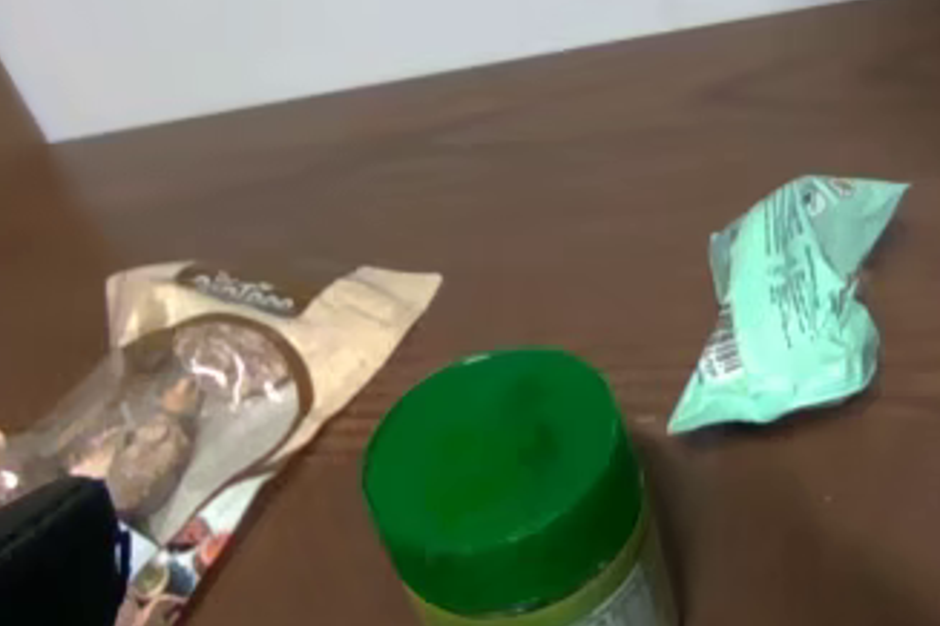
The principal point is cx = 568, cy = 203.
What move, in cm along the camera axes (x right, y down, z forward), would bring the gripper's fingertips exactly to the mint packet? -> (7.0, 1.2, 19.8)
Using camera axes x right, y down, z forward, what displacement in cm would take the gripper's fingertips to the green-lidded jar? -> (-1.2, 3.5, 11.7)
